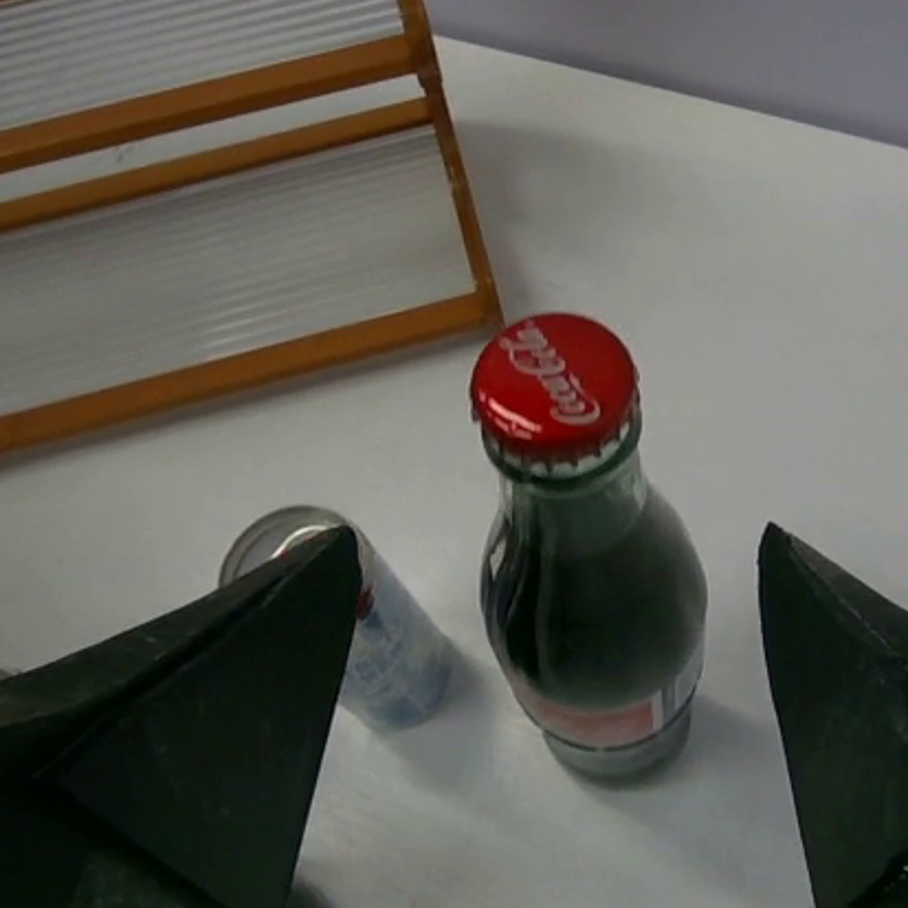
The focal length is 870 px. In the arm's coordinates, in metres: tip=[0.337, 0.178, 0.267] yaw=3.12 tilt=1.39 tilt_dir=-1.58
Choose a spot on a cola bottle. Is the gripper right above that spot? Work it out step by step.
Cola bottle: at (594, 596)
Where the gripper would land: (588, 654)
Offset right in the image ~ 0.004 m
Offset up in the image ~ 0.006 m
Image right, in the arm's axes = (cos(yaw), sin(yaw)) = (cos(3.12), sin(3.12)) = (-1.000, 0.022)
Image up, in the arm's axes = (-sin(yaw), cos(yaw)) = (-0.022, -1.000)
Move = offset right * image right + offset up * image up = 0.004 * (-1.000, 0.022) + 0.006 * (-0.022, -1.000) = (-0.004, -0.006) m
Target = tip + move = (0.337, 0.178) + (-0.004, -0.006) = (0.333, 0.172) m
Length of the move = sqrt((-0.004)**2 + (-0.006)**2) = 0.007 m
Lined up (within 0.02 m)? 0.007 < 0.02, so yes
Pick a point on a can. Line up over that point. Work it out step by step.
Can: at (399, 658)
Where the gripper would land: (588, 654)
Offset right in the image ~ -0.083 m
Offset up in the image ~ 0.033 m
Image right, in the arm's axes = (cos(yaw), sin(yaw)) = (cos(3.12), sin(3.12)) = (-1.000, 0.022)
Image up, in the arm's axes = (-sin(yaw), cos(yaw)) = (-0.022, -1.000)
Move = offset right * image right + offset up * image up = -0.083 * (-1.000, 0.022) + 0.033 * (-0.022, -1.000) = (0.082, -0.035) m
Target = tip + move = (0.337, 0.178) + (0.082, -0.035) = (0.419, 0.143) m
Length of the move = sqrt(0.082**2 + (-0.035)**2) = 0.089 m
Already lined up (within 0.02 m)? 0.089 >= 0.02, so no
